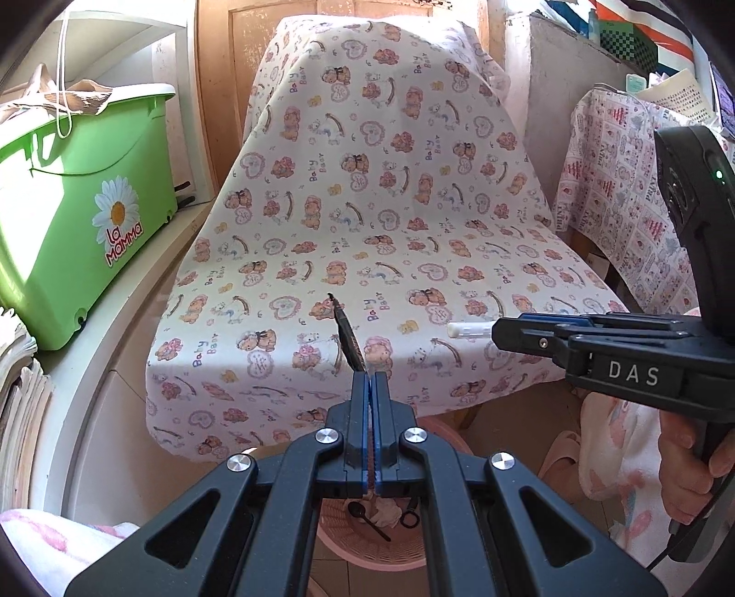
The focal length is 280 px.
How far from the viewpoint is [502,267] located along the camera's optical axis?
0.319 meters

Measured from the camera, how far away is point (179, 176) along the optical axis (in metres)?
0.449

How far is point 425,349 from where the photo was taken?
0.228 meters

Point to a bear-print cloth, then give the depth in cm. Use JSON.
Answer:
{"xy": [376, 220], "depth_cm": 39.5}

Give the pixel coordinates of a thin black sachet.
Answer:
[348, 335]

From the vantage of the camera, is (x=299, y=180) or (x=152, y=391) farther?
(x=299, y=180)

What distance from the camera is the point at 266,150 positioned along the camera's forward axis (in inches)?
11.90

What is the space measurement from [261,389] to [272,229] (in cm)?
23.1

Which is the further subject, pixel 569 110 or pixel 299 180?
pixel 569 110

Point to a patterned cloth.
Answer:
(633, 220)

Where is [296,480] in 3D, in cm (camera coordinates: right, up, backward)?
(-1.7, -4.3, -5.9)

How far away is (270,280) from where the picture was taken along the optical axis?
30.8 centimetres

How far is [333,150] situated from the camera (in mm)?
334

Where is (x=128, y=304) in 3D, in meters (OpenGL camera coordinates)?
(-0.297, 0.003, -0.262)

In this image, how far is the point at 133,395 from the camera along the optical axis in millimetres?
251

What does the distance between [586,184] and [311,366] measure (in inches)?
27.16

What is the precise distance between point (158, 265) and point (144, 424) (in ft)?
0.742

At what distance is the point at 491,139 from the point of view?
1.110 feet

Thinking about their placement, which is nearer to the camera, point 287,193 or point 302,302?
point 302,302

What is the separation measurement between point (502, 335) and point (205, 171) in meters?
0.586
